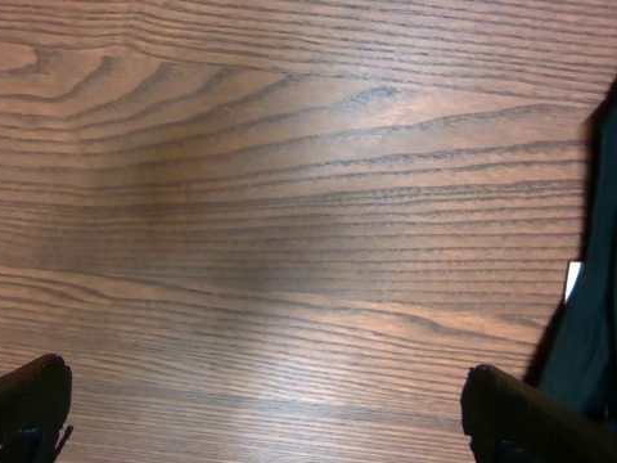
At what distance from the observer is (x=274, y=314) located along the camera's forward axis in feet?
0.81

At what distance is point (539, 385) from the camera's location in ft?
0.87

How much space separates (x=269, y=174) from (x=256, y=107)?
0.116 ft

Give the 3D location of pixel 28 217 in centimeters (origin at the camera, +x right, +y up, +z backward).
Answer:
(-15.9, 0.8, -22.2)

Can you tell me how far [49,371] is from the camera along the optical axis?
0.08 m

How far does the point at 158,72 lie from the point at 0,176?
10.7 cm

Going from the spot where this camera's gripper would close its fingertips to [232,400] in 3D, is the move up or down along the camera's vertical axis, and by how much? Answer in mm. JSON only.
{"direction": "down", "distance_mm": 73}

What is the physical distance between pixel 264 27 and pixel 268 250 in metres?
0.12

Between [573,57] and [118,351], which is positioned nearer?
[573,57]

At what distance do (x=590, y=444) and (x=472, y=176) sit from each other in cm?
18.5

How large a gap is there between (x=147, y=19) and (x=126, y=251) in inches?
4.86

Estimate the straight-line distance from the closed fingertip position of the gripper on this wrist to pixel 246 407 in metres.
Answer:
0.19

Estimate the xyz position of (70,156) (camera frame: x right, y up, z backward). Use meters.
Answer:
(-0.130, 0.041, -0.216)

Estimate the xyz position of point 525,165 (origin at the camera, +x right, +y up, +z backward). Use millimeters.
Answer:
(115, 35, -233)

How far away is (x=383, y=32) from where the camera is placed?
0.696 feet

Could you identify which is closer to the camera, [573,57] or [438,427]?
[573,57]

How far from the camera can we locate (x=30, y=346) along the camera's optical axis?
0.24 metres

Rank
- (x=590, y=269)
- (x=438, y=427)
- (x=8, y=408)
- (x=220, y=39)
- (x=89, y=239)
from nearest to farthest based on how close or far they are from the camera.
(x=8, y=408)
(x=220, y=39)
(x=89, y=239)
(x=590, y=269)
(x=438, y=427)

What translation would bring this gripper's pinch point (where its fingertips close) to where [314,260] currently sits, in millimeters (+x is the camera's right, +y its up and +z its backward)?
(13, 18, -144)

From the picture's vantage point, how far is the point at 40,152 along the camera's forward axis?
214 mm

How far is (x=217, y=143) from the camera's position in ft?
0.72

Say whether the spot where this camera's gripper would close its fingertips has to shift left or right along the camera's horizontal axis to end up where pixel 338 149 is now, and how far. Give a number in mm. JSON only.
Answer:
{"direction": "right", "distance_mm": 25}

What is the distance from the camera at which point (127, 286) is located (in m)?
0.24

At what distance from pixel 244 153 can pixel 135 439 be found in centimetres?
19.9

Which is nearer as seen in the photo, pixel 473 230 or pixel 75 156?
pixel 75 156

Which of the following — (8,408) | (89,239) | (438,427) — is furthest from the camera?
(438,427)

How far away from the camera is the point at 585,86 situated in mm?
225
